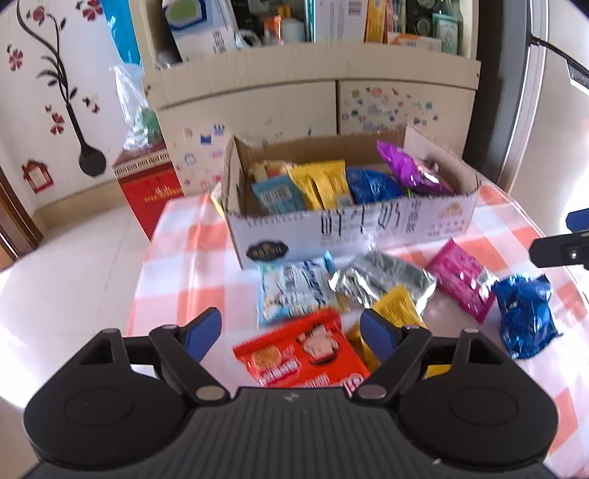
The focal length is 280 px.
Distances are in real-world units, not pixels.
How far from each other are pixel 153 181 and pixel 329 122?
1.430 ft

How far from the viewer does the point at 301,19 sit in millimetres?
302

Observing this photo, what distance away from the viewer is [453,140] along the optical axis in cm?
41.5

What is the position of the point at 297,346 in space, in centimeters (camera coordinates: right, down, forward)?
(0.5, 7.7, 20.4)

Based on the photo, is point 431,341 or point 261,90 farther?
point 261,90

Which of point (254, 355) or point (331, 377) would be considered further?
point (254, 355)

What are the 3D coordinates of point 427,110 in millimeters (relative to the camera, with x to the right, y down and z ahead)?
(225, -225, 372)

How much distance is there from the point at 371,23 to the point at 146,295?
0.477 m

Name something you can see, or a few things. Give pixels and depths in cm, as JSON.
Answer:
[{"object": "red box", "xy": [147, 192], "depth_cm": 59.6}, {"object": "cream cabinet", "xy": [317, 96], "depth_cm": 34.8}, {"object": "cardboard box", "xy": [353, 236], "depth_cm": 27.2}]

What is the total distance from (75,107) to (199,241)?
832mm

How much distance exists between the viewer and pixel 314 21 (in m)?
0.274

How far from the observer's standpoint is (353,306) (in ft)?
0.816

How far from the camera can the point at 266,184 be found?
0.992 feet

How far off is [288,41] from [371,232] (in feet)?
0.934

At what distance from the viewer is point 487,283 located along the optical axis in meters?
0.229

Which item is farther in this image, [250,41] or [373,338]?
[250,41]

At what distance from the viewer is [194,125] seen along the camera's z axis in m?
0.353

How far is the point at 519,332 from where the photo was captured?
0.167 m
